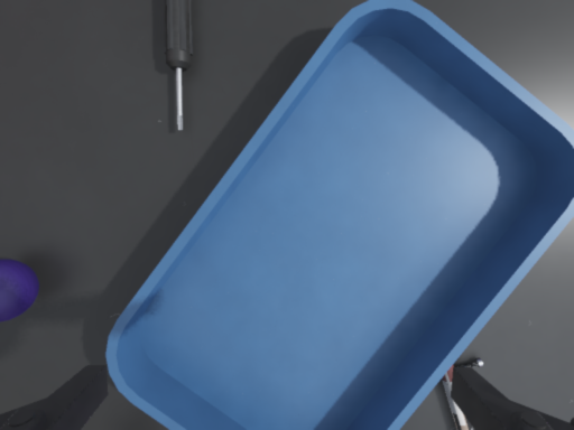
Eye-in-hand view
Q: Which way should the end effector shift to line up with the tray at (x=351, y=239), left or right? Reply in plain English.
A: Easy: right.
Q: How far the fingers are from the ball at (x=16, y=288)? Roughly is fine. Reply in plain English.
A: The gap is 217 millimeters.
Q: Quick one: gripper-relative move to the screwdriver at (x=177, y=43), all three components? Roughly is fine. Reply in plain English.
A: Move the gripper 70 millimeters to the left, 145 millimeters up and 150 millimeters forward.
